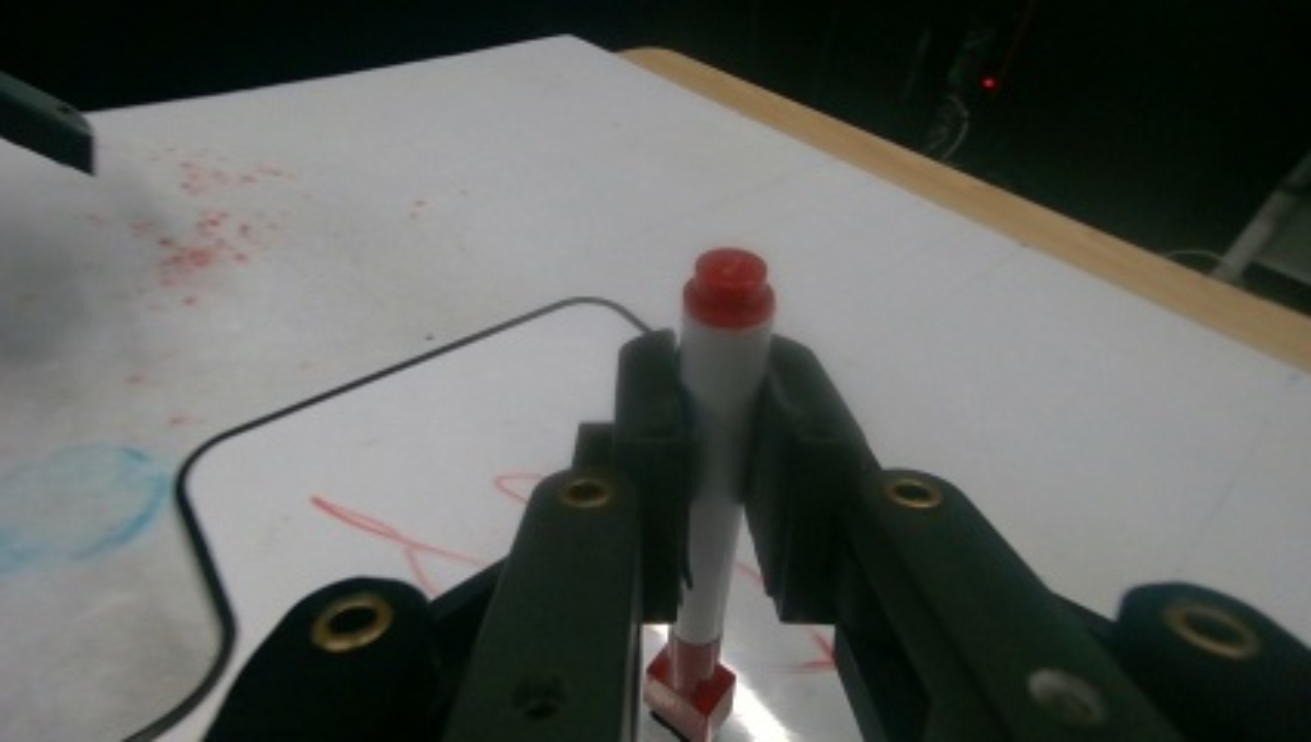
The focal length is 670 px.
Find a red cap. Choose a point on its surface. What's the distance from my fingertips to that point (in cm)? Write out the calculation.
Where the fingertips would meet: pixel (707, 410), depth ≈ 11.2 cm
Red cap: pixel (725, 292), depth ≈ 8.1 cm
Forward = object depth − fingertip depth = 8.1 − 11.2 = -3.1 cm
Right of the fingertips ≈ 0.0 cm
Down from the fingertips ≈ -1.6 cm
Distance = √(forward² + right² + down²) = √((-3.1)² + 0.0² + (-1.6)²) = 3.5 cm
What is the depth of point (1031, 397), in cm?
25.3
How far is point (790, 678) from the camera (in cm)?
16.2
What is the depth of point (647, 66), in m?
0.554
